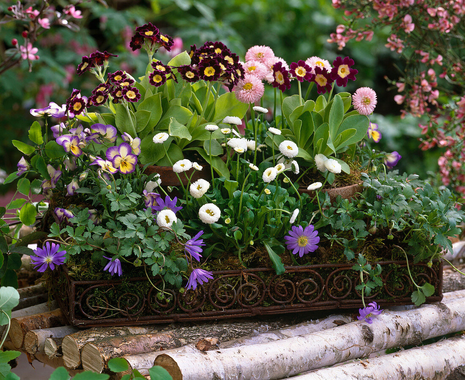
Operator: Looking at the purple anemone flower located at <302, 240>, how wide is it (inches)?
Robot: 1.7 inches.
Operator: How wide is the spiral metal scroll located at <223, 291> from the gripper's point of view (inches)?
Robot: 1.8 inches.
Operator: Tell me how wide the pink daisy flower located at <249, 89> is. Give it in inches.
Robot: 1.6 inches.
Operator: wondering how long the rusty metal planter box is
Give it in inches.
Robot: 19.3 inches.
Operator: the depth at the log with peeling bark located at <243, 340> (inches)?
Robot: 31.5 inches.
